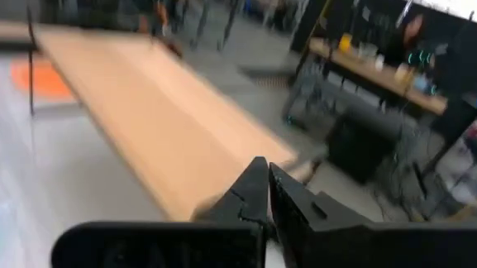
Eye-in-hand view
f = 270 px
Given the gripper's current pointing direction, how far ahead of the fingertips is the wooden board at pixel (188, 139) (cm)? Approximately 17 cm
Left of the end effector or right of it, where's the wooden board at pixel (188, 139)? Left
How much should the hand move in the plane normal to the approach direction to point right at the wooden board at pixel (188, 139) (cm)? 6 cm left, then 7 cm down
